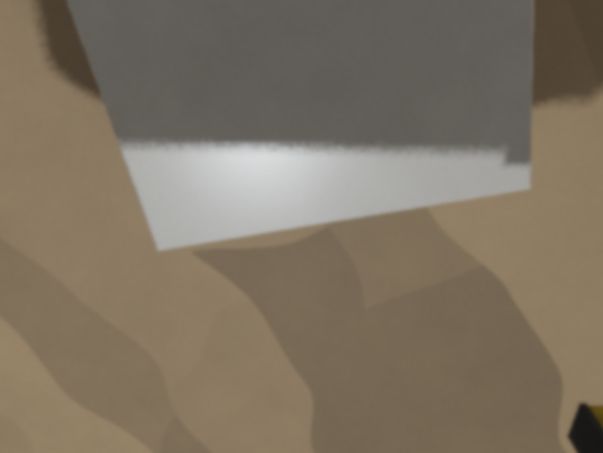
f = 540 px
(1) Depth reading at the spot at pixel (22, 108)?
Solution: Around 0.164 m
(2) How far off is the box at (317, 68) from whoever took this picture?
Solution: Around 0.137 m
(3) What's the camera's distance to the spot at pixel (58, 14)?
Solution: Around 0.151 m
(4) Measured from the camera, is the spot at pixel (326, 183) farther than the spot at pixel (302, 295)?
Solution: No
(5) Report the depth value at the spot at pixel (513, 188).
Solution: Around 0.153 m
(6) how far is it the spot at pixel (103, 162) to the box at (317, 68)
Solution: Around 0.080 m
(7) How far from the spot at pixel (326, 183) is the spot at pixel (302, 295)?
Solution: Around 0.060 m
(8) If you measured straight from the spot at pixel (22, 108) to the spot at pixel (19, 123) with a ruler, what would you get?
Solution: Around 0.005 m
